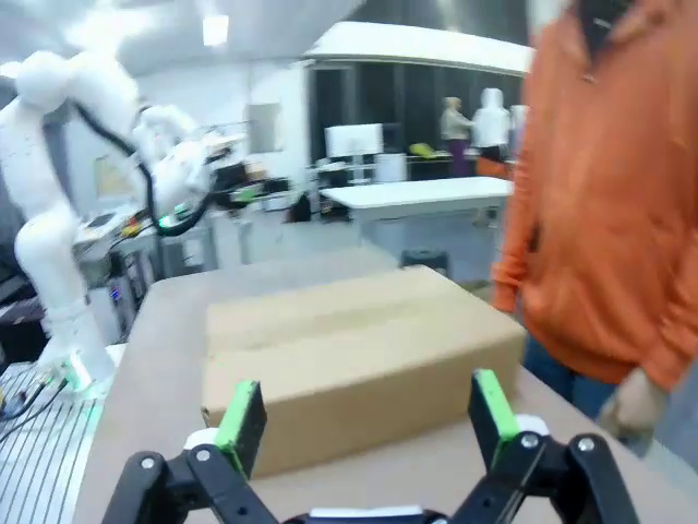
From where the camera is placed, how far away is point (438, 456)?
1.232 feet

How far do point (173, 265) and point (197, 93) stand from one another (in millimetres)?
3354

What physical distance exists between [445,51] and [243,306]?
18.367 feet

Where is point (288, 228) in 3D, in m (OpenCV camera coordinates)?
(-0.710, -0.501, 4.453)

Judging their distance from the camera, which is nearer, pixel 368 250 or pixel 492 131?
pixel 368 250

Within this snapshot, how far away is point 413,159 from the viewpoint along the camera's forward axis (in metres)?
5.576

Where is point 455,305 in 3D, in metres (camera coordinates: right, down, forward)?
(0.134, 0.042, 0.494)

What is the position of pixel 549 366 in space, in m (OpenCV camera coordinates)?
(0.388, 0.183, 0.690)

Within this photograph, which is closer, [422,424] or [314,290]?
[422,424]

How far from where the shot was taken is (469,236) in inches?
155.73

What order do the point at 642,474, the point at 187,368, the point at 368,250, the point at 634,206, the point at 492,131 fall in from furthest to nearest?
1. the point at 492,131
2. the point at 368,250
3. the point at 187,368
4. the point at 634,206
5. the point at 642,474

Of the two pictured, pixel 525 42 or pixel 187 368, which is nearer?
pixel 187 368

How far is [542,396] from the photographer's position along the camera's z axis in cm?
44.5

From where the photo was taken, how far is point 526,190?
2.195 ft

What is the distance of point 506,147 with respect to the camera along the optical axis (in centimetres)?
444.3

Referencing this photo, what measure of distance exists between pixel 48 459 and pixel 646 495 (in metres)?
0.882

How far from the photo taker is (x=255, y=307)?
0.533m

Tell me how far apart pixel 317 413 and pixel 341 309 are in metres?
0.164

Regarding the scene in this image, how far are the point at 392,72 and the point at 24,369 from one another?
18.385 ft

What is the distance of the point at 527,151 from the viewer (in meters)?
0.644

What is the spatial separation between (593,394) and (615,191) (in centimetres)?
35.5

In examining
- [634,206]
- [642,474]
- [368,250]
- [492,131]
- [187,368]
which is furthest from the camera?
[492,131]

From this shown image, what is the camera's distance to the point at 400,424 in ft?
1.307
